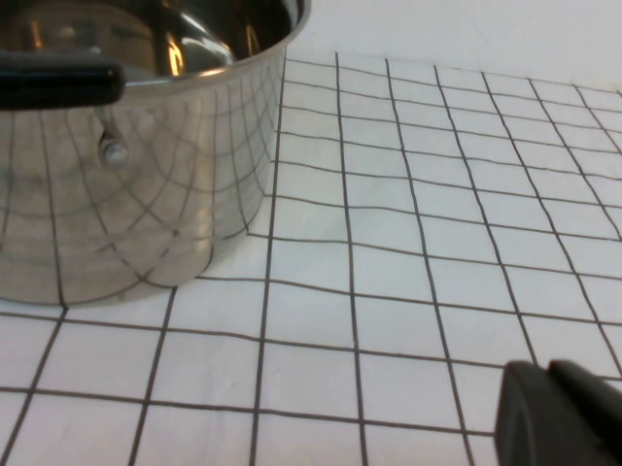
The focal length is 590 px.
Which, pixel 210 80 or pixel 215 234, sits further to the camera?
pixel 215 234

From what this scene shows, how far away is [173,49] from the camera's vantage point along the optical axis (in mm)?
426

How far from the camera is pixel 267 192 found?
1.248ft

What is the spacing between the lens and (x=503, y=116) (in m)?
0.515

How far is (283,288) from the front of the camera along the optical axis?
1.055 ft

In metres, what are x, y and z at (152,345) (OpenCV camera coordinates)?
(-0.075, 0.047, 0.281)

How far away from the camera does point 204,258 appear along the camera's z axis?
0.311 meters

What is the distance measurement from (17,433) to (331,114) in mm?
320

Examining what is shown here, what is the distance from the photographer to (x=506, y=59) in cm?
57.0

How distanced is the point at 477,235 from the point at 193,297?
0.628ft

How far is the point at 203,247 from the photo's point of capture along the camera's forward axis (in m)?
0.303

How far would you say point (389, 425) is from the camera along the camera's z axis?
0.272 metres

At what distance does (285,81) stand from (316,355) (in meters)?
0.277

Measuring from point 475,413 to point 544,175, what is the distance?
239 millimetres

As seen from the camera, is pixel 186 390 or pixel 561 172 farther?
pixel 561 172

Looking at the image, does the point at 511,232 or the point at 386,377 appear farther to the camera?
the point at 511,232

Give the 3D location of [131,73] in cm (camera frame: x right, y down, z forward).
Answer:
(-12.8, -12.4, 42.7)

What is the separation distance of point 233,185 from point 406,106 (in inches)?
10.07

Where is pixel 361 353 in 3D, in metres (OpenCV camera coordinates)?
(0.026, 0.055, 0.299)

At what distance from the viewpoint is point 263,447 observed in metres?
0.254

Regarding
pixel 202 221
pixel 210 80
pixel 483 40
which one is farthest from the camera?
pixel 483 40

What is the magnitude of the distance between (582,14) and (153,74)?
39.1 centimetres

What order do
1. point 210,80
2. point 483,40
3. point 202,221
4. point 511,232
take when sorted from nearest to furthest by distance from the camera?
point 210,80, point 202,221, point 511,232, point 483,40
